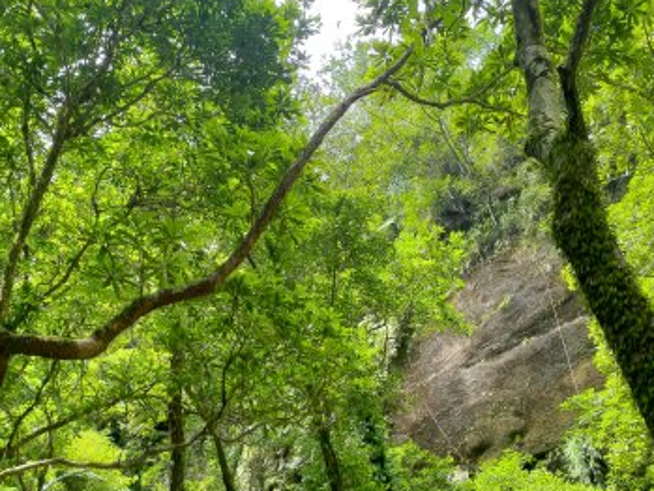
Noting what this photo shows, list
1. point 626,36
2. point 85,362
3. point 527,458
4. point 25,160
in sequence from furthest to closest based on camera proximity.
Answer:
point 527,458 → point 85,362 → point 25,160 → point 626,36

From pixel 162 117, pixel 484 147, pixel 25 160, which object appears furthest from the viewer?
pixel 484 147

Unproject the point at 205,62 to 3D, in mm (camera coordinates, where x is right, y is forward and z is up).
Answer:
(-873, 4677, 1281)

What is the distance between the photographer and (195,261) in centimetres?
543

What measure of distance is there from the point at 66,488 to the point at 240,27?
11.3m

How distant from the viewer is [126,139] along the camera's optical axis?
561 cm

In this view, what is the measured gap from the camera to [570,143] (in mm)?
3104

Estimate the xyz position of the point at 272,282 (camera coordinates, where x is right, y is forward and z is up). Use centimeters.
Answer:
(-45, 530, -30)

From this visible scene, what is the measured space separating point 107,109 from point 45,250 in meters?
2.27

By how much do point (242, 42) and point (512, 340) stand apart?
13.3 meters

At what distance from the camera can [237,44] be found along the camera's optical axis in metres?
4.67

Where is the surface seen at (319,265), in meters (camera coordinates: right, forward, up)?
(-0.12, 8.61, -0.27)

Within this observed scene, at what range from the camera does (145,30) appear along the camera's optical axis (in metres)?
4.56

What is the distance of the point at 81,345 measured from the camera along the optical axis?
3956 millimetres

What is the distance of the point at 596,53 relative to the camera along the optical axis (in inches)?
165

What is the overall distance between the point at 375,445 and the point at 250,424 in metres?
3.91

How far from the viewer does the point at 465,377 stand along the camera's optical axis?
16.2 m

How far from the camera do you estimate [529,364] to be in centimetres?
1522

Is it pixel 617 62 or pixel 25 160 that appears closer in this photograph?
pixel 617 62

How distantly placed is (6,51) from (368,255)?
205 inches

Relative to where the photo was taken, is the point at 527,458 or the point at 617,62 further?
the point at 527,458

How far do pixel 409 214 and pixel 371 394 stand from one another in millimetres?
4122
